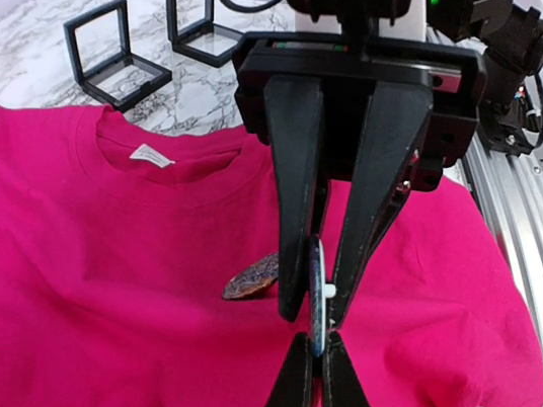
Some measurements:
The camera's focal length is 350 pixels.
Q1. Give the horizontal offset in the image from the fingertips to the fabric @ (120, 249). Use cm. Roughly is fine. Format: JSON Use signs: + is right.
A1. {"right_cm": -12}

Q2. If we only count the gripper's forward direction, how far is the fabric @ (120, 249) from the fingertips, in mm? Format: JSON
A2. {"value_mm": 87}

